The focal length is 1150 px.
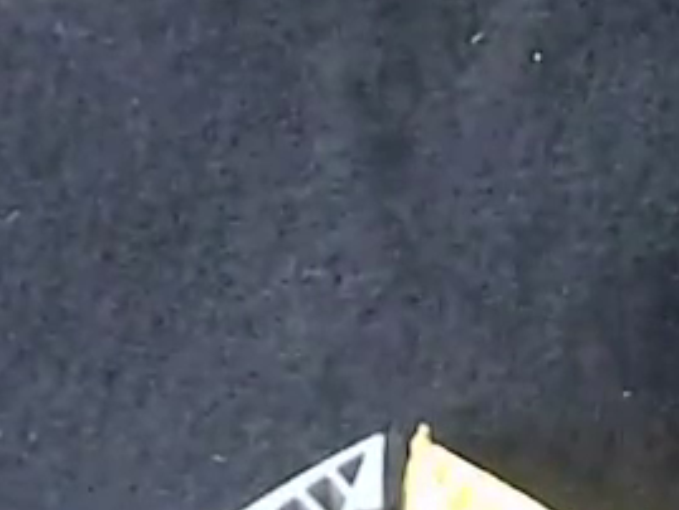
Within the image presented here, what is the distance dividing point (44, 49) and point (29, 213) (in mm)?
23

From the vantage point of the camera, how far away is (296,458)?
148 mm

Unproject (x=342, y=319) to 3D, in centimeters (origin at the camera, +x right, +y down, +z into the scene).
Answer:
(0.0, 0.8, 15.0)

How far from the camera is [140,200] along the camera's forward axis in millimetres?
157

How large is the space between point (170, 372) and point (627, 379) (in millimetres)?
60

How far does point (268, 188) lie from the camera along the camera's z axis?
15.4 cm

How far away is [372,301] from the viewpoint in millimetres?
149

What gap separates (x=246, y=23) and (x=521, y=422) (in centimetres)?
6.5

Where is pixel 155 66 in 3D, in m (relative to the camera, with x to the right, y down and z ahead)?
(-0.025, -0.025, 0.159)

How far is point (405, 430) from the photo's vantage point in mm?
146

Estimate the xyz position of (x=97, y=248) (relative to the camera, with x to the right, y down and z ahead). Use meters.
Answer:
(-0.032, -0.001, 0.157)

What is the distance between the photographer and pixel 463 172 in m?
0.149

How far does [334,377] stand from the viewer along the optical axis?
5.87 inches

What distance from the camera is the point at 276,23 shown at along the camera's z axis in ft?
0.513

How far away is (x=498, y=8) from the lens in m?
0.151

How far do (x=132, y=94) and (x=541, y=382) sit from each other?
0.067 m

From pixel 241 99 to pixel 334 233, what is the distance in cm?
2.2

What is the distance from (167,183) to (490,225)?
0.143 ft
